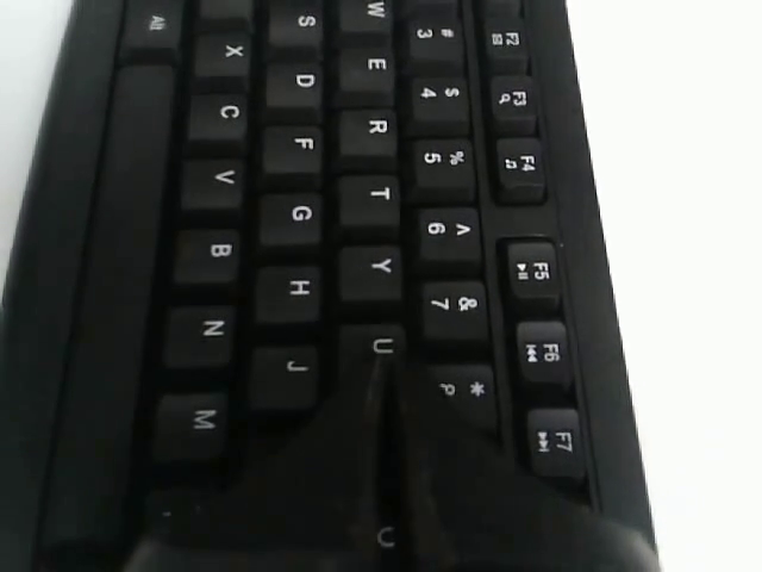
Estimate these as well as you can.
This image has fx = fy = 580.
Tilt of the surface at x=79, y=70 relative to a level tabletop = 13°
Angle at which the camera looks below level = 73°
